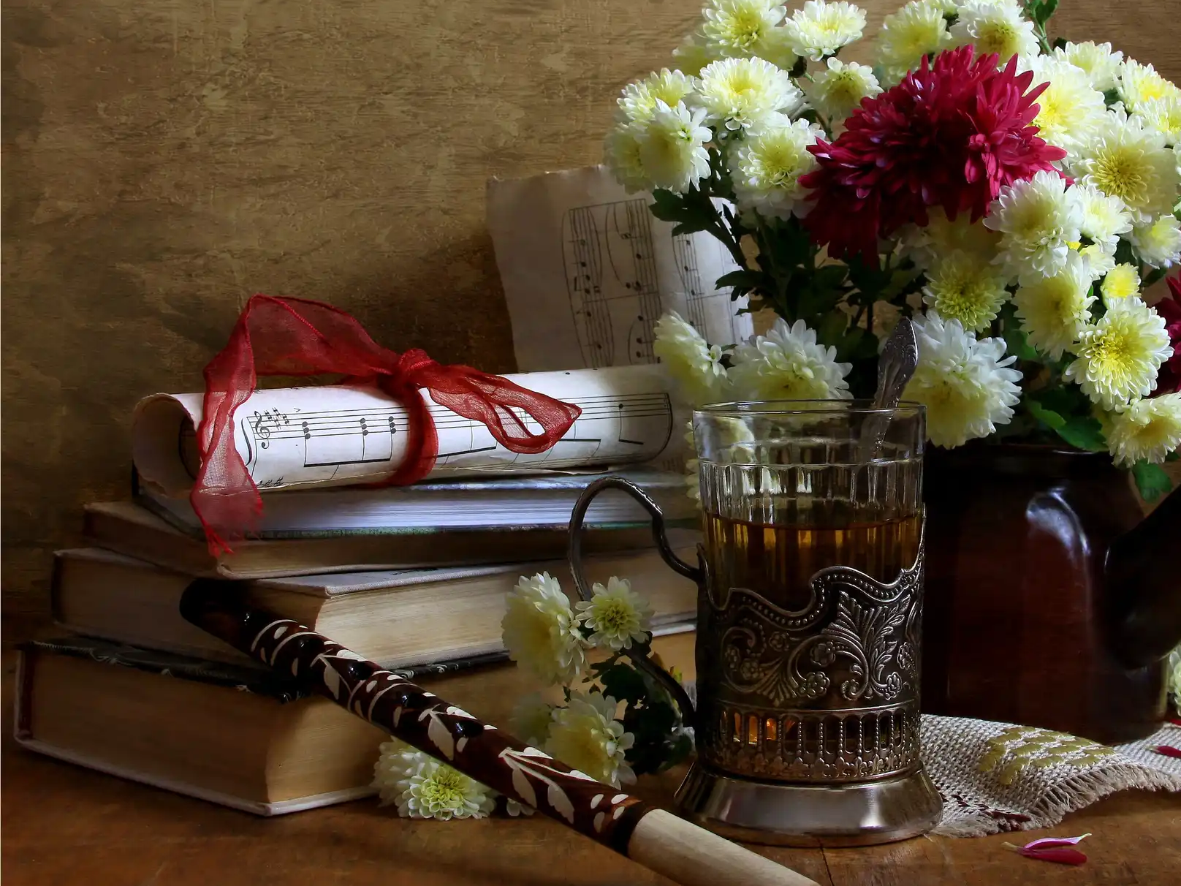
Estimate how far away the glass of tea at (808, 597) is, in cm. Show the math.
Edge pixels: (808, 402), (808, 846)
True span ≈ 13.6 cm
Span in pixels = 846 − 402 = 444 px
Focal length ≈ 3070 px
Depth = focal length × true span / span in pixels = 3070 × 13.6 / 444 = 94.0 cm
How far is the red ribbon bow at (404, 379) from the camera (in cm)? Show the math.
Edge pixels: (203, 528), (579, 408)
True span ≈ 13.2 cm
Span in pixels = √((579 − 203)² + (528 − 408)²) = 395 px
Depth = focal length × true span / span in pixels = 3070 × 13.2 / 395 = 102.6 cm
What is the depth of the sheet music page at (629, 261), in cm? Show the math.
Edge pixels: (496, 264), (733, 264)
True span ≈ 9.0 cm
Span in pixels = 733 − 496 = 237 px
Depth = focal length × true span / span in pixels = 3070 × 9.0 / 237 = 116.6 cm
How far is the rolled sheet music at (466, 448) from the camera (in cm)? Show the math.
Edge pixels: (130, 448), (688, 413)
True span ≈ 18.0 cm
Span in pixels = √((688 − 130)² + (448 − 413)²) = 559 px
Depth = focal length × true span / span in pixels = 3070 × 18.0 / 559 = 98.9 cm
